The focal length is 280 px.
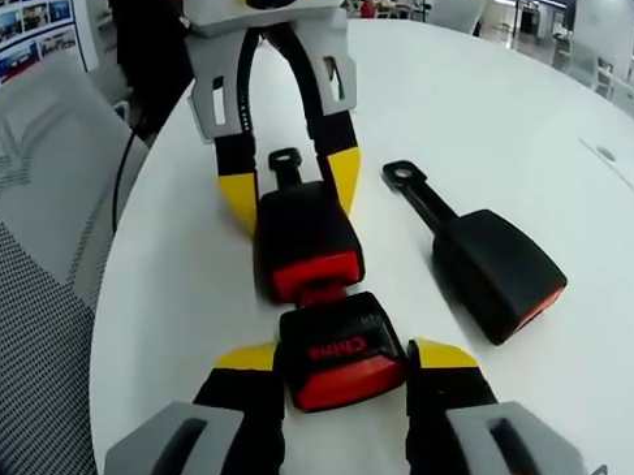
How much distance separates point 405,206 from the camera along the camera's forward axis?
0.623 feet

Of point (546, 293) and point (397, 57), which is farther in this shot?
point (397, 57)

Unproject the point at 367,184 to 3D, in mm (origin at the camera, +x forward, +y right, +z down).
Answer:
(210, 39, -42)

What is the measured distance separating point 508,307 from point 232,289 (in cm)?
15.0

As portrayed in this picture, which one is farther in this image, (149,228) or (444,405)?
(149,228)

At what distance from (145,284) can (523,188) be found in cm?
31.5

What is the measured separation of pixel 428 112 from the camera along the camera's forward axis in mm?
291

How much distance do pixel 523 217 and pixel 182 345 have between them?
25.2 cm

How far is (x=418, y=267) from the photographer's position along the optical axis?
156mm

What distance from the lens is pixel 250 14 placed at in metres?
0.096

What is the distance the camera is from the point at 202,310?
15.0cm

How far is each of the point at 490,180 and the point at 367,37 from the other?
76.6 cm

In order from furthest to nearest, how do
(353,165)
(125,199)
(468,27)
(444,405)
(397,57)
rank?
(468,27)
(397,57)
(125,199)
(353,165)
(444,405)

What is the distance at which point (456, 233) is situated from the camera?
0.141m

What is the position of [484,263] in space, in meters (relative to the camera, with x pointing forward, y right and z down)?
(0.122, 0.085, 0.014)

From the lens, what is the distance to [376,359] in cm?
10.0

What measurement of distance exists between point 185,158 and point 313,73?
194 mm

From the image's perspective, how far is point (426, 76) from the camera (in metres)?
0.392

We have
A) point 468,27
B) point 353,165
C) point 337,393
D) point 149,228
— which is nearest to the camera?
point 337,393

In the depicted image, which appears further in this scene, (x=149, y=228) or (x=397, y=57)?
(x=397, y=57)

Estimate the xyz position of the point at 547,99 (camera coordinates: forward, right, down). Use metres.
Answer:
(0.350, 0.454, -0.270)

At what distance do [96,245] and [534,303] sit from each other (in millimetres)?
333

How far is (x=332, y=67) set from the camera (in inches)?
5.49
